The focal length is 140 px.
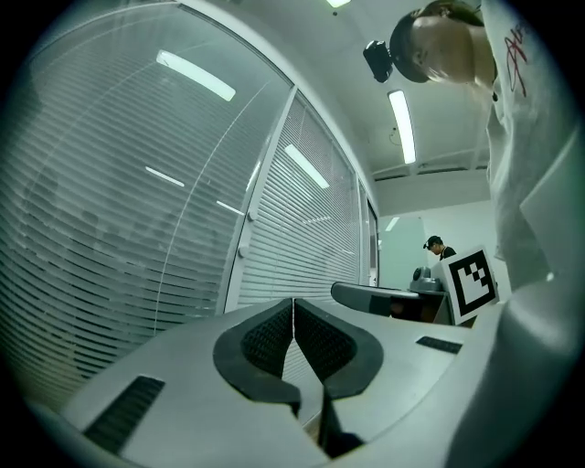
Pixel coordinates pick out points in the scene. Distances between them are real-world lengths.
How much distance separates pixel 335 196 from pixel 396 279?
1918 millimetres

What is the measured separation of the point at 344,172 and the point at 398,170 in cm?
247.1

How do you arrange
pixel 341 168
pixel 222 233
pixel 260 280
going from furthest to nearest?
pixel 341 168 > pixel 260 280 > pixel 222 233

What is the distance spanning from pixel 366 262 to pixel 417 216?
185.2cm

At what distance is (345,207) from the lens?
1.077 meters

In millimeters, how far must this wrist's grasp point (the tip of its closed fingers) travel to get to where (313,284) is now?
578

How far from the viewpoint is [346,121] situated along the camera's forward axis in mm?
1845

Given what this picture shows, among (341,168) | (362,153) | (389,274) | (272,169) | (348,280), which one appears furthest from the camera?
(362,153)

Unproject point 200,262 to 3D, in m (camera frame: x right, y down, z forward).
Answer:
(-0.241, 0.078, 0.318)

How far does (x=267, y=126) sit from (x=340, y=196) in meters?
0.730

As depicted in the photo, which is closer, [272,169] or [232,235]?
[232,235]

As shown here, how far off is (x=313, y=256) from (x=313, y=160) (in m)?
0.589

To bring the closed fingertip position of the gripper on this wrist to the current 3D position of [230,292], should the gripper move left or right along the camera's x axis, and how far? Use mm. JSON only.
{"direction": "left", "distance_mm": 178}

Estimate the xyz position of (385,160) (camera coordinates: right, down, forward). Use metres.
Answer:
(2.007, -1.586, 2.470)

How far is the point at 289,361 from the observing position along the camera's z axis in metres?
0.470

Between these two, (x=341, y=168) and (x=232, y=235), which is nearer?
(x=232, y=235)

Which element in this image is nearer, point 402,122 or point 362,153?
point 402,122

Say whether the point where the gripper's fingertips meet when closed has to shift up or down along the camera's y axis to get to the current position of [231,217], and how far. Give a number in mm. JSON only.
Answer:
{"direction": "up", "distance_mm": 103}

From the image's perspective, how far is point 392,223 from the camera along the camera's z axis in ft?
7.382

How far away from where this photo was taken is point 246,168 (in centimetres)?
44.9

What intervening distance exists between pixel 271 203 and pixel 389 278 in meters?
2.340

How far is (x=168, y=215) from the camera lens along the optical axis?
26.9 centimetres

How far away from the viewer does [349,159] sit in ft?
4.466

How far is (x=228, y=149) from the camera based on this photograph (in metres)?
0.402

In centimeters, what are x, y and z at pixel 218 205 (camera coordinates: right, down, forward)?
(-21.8, -8.2, 37.0)

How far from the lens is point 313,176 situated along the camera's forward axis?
2.535 feet

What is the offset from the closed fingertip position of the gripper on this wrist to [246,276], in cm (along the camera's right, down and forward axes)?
(-15.2, 8.1, 29.3)
